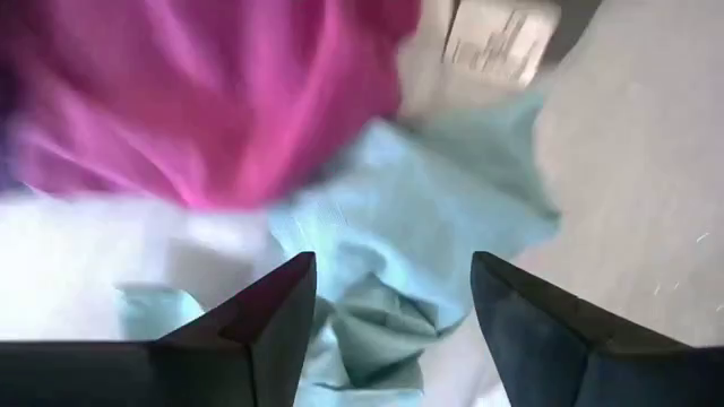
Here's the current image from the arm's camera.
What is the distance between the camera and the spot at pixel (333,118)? 13.6 cm.
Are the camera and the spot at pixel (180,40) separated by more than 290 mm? No.
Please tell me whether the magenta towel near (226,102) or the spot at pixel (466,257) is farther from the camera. The spot at pixel (466,257).
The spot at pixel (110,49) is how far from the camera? 12.2 cm.
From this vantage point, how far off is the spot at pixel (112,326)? 19.7 cm.
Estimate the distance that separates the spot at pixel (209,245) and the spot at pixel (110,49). 10.3 cm.
